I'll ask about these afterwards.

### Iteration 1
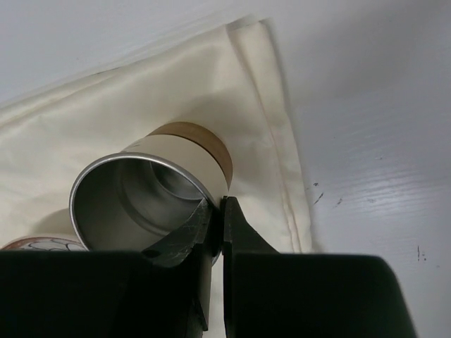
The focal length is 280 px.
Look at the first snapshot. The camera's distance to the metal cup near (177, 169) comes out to 12 cm.

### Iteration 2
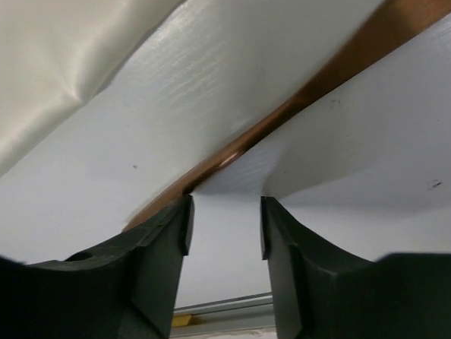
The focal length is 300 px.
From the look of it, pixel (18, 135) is 15 cm from the camera.
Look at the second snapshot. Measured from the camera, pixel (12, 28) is 11 cm away.
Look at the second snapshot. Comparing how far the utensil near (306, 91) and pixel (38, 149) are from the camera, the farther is pixel (38, 149).
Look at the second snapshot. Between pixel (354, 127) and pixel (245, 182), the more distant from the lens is pixel (245, 182).
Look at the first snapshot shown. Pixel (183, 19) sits 17 cm from the camera.
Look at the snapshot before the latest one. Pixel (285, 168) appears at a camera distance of 19 cm.
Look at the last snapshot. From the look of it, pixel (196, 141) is 13 cm from the camera.
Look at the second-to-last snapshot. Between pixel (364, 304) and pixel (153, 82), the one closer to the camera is pixel (364, 304).
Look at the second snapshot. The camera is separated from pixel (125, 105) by 13 cm.
